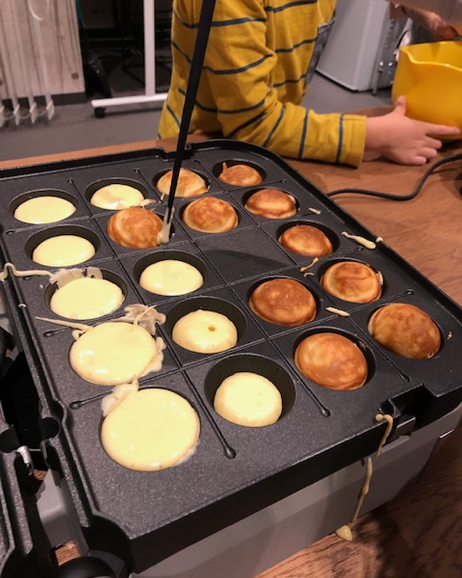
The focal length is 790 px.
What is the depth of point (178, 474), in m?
0.349
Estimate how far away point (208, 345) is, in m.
0.421
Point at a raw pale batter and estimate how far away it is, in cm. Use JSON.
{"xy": [151, 430], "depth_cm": 36.7}
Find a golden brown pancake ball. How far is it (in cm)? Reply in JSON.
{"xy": [405, 330], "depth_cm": 41.8}
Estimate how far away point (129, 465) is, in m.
0.351
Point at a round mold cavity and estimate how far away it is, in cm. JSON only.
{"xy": [168, 389], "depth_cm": 38.4}
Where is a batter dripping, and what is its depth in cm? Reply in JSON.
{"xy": [367, 481], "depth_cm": 38.1}
